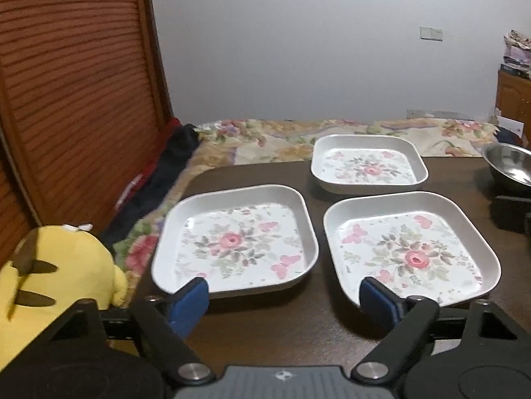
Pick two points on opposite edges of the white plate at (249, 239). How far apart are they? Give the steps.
Physical size ≈ 15.1 cm
Opposite edges: (155, 253), (313, 231)
Apparent size = √((313 - 155)² + (253 - 231)²) = 160 px
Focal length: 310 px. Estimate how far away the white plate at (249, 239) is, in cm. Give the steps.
Depth = focal length · physical size / apparent size = 310 · 15.1 / 160 = 29.3 cm
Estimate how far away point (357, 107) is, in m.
1.95
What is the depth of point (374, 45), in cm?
168.9
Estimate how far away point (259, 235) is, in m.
0.31
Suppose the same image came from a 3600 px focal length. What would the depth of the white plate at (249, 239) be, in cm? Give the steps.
Depth = focal length · physical size / apparent size = 3600 · 15.1 / 160 = 339.8 cm
